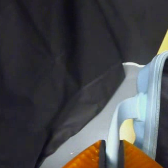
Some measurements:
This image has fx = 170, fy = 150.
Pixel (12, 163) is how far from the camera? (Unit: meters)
approx. 0.747 meters

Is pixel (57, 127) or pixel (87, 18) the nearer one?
pixel (87, 18)

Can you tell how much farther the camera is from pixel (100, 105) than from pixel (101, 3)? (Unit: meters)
approx. 0.386 meters

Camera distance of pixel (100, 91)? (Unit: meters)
approx. 1.023 meters

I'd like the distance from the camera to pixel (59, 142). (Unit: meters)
approx. 1.055 meters

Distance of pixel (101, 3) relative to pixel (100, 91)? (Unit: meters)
approx. 0.594 meters

